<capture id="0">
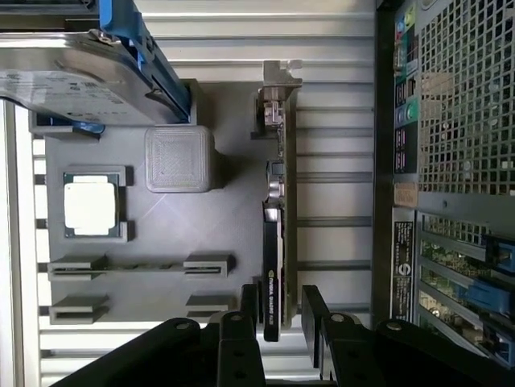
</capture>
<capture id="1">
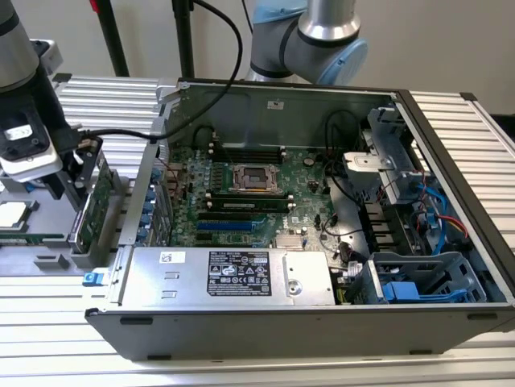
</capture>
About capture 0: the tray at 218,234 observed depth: 27.7 cm.
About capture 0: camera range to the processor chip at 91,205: 26.0 cm.
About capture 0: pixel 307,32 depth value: 27.5 cm.
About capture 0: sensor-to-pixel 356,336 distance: 10.1 cm.
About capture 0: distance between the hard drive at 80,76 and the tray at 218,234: 16.0 cm.
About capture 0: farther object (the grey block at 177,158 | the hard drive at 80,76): The hard drive.
